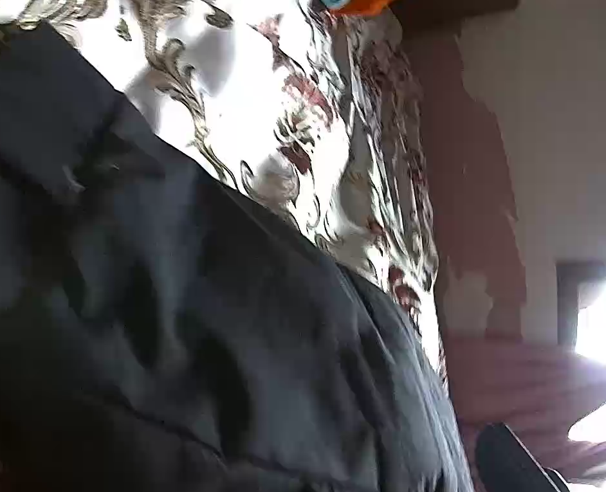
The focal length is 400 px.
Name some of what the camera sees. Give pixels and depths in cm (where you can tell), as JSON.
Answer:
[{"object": "bedspread", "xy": [224, 33], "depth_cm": 19.2}, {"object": "jacket", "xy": [166, 328]}]

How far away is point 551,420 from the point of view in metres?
1.111

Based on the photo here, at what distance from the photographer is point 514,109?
3.787ft

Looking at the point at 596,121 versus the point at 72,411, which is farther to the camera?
the point at 596,121

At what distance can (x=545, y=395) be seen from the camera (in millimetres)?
1117

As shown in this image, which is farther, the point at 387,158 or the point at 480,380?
the point at 480,380

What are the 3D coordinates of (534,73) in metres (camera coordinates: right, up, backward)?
(0.782, 0.634, -1.115)

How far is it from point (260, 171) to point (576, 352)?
1.388m

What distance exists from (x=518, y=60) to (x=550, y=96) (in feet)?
0.540

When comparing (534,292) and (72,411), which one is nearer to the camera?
(72,411)

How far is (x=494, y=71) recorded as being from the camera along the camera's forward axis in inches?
45.65

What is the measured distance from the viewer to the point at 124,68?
125 mm

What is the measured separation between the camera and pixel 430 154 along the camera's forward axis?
125.1cm

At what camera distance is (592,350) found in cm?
115.5

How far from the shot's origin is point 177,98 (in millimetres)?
155

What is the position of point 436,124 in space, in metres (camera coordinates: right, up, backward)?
(0.437, 0.418, -1.235)

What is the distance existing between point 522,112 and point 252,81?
125.6cm

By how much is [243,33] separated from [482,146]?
3.897 feet
